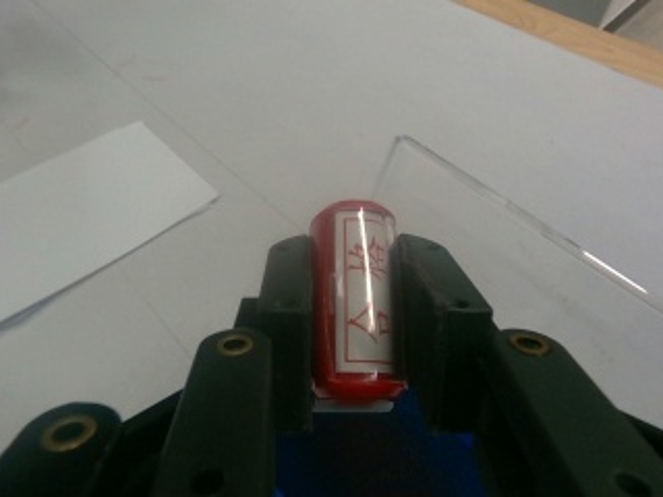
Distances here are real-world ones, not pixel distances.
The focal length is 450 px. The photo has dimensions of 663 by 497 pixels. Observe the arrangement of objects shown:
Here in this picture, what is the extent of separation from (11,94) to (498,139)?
0.37 meters

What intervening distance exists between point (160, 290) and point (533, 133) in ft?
0.88

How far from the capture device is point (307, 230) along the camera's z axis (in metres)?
0.26

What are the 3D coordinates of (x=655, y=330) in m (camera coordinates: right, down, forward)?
(0.163, 0.041, 0.232)

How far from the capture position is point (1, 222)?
0.847 ft

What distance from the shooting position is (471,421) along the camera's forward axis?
0.08 metres

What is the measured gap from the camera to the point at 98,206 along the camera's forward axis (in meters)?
0.27

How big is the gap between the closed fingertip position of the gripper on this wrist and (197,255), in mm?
157

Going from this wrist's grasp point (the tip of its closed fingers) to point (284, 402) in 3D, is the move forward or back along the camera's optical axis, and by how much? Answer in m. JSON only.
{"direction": "back", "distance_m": 0.035}

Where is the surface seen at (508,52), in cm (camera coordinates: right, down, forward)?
(15.0, -16.6, 38.6)

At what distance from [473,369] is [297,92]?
12.13 inches

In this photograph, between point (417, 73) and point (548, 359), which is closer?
point (548, 359)

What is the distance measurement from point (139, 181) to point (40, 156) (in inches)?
3.10

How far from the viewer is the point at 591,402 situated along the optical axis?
0.06m

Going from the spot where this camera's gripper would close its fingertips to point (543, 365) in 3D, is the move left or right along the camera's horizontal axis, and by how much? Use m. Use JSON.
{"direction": "right", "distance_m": 0.026}

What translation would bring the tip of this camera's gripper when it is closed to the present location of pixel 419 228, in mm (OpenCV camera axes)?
(47, -18, 154)

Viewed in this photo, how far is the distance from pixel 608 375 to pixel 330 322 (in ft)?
0.62

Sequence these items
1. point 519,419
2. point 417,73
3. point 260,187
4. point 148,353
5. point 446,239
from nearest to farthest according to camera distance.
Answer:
point 519,419
point 148,353
point 446,239
point 260,187
point 417,73

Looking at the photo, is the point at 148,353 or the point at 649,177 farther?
the point at 649,177

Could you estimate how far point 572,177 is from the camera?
0.30 meters

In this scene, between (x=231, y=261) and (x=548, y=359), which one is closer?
(x=548, y=359)

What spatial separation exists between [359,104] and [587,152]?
161mm

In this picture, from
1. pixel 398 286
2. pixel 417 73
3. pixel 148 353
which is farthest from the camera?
pixel 417 73

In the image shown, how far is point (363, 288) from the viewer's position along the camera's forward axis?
9.3cm

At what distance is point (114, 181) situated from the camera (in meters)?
0.28

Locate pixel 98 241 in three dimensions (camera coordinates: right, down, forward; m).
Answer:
(-0.133, -0.004, 0.252)

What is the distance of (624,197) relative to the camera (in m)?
0.29
